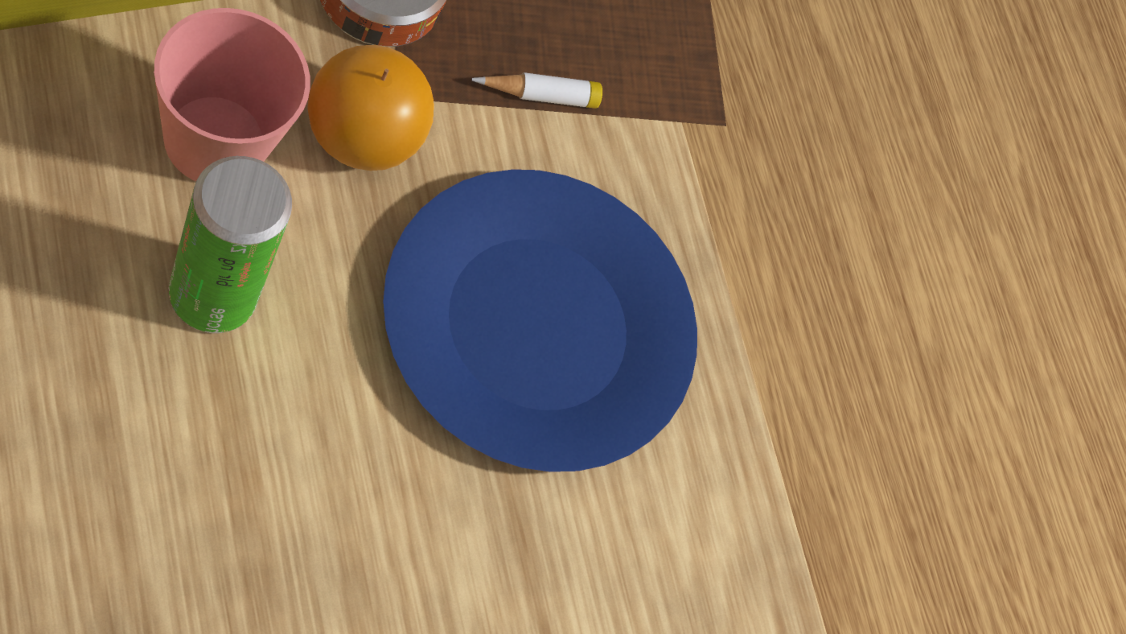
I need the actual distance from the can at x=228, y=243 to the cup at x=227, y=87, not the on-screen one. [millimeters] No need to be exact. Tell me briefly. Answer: That's roughly 197 mm.
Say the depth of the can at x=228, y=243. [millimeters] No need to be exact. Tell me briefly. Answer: That's 954 mm.
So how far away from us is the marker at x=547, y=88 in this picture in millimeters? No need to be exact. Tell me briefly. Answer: Roughly 1187 mm from the viewpoint.
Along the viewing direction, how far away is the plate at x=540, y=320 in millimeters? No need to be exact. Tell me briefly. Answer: Close to 1133 mm.
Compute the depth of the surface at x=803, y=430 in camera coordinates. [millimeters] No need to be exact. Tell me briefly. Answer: Estimated at 2240 mm.
